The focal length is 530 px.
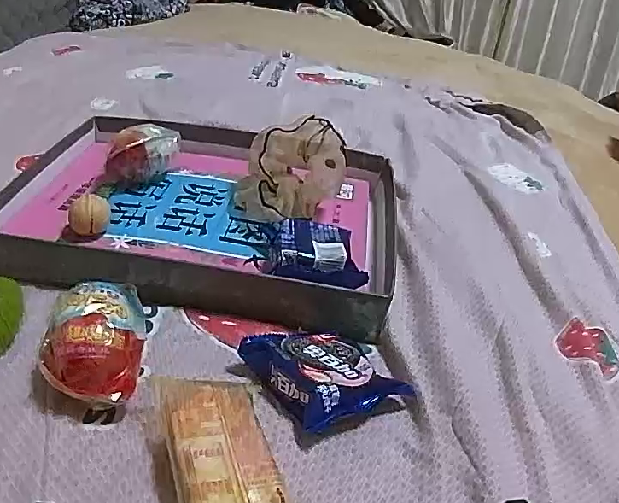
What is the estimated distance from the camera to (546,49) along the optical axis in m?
2.464

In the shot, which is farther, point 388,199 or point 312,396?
point 388,199

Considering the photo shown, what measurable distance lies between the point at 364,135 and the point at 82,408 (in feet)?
1.530

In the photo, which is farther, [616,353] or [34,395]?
[616,353]

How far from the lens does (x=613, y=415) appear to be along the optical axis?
29.1 cm

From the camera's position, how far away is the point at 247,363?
280 millimetres

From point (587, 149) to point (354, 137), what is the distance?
21.13 inches

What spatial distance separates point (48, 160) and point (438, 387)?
38.3 cm

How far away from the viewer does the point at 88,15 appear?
46.62 inches

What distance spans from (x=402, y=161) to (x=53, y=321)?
41.4 cm

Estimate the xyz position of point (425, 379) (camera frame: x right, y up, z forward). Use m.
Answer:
(0.068, -0.073, 0.295)

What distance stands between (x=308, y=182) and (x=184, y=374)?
203mm

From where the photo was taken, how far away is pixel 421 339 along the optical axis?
32.6cm

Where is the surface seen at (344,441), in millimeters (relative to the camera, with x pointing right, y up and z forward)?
(18, -93, 248)

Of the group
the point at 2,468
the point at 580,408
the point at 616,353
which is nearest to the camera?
the point at 2,468

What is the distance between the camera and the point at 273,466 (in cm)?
20.0

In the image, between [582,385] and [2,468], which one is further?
[582,385]

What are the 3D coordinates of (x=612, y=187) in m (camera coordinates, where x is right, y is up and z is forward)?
(0.469, 0.121, 0.720)

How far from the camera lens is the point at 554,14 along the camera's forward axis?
235.2 cm

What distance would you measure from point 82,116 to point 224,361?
42.2cm

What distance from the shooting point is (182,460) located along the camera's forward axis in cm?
19.5

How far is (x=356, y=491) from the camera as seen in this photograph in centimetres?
22.4

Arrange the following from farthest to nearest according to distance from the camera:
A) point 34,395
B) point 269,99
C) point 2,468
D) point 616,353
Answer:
1. point 269,99
2. point 616,353
3. point 34,395
4. point 2,468
